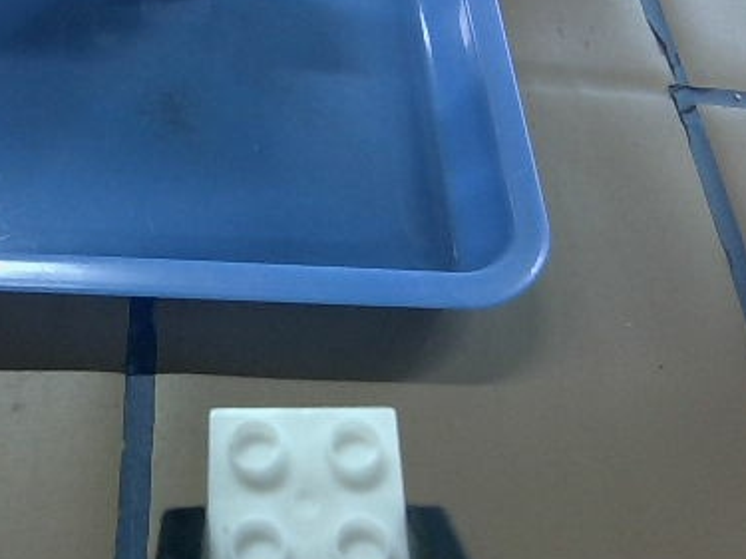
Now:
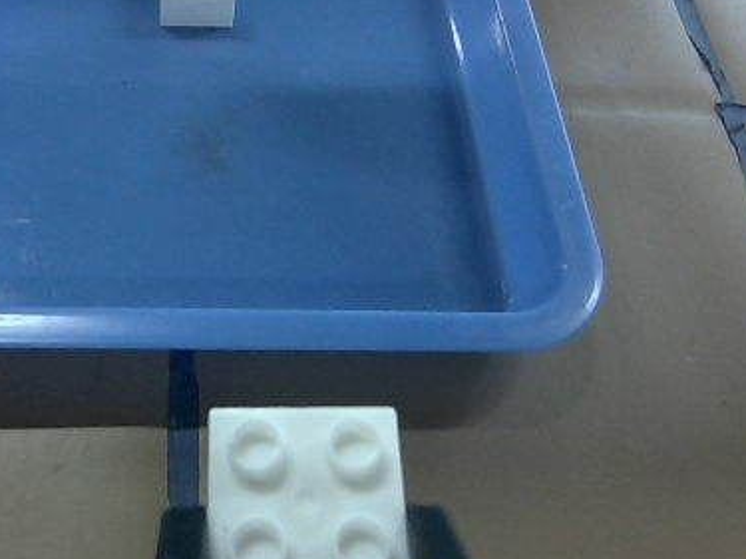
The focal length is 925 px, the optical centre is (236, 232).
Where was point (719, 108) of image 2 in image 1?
[672, 89]
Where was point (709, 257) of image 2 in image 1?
[654, 230]
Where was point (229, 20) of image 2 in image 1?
out of view
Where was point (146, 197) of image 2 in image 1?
[113, 154]
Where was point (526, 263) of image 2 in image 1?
[477, 228]
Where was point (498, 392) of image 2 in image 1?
[445, 350]
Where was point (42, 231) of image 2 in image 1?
[10, 183]
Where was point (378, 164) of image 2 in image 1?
[341, 130]
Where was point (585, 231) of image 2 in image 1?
[534, 198]
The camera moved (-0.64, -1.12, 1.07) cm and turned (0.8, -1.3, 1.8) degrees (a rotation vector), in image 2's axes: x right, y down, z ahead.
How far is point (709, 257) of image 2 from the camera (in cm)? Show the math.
Match in image 1: (654, 230)
Lens distortion: small
Corrected for the turn = (654, 230) rotated by (-0.8, 1.3, -1.8) degrees = (679, 229)
Shift in x = 679 - 709 = -30 px
Pixels from centre = 679 - 236 = 443 px
Depth = (focal length × move right - pixels from centre × move ahead) / shift = (925 × (-0.64) - 443 × 1.07) / (-30) = (-592 - 474.01) / (-30) = -1066.01 / (-30) = 35.5 cm
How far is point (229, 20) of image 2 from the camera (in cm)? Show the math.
Match in image 1: out of view, so can't triangulate
Estimated depth ≈ 40.5 cm
